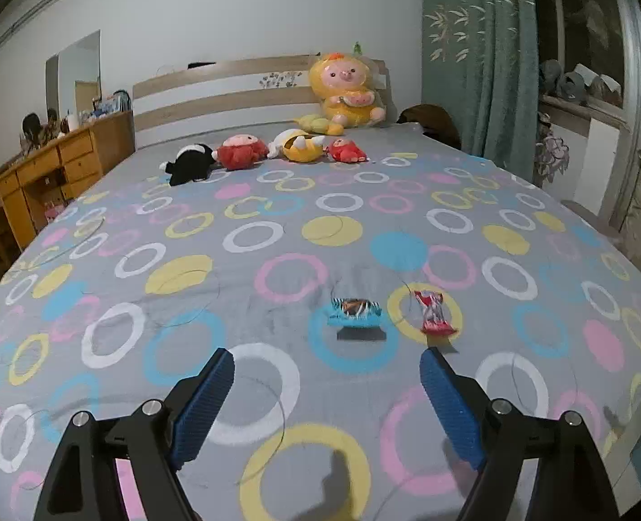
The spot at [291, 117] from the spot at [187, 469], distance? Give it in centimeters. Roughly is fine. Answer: 188 cm
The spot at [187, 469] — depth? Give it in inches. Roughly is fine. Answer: That's 6 in.
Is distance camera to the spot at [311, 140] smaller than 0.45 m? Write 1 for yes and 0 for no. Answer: 0
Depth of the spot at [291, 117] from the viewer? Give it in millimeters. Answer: The depth is 1667 mm.
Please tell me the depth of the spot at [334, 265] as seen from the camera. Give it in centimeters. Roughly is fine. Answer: About 40 cm from the camera.
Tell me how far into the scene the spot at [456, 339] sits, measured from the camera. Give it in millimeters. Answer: 280 mm from the camera.
